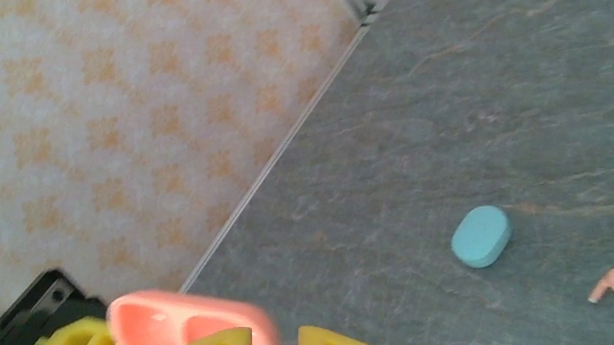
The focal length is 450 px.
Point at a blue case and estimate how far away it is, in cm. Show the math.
Position in the image: (479, 235)
Endpoints: (465, 263), (498, 208)
Apparent size = √((498 − 465)² + (263 − 208)²) = 64 px
True size ≈ 6.1 cm
Distance from the camera = focal length × true size / apparent size = 450 × 6.1 / 64 = 42.9 cm
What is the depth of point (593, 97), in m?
0.443
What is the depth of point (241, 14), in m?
0.717
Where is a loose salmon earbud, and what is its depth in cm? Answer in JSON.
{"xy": [612, 284], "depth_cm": 34.1}
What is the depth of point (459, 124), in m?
0.530
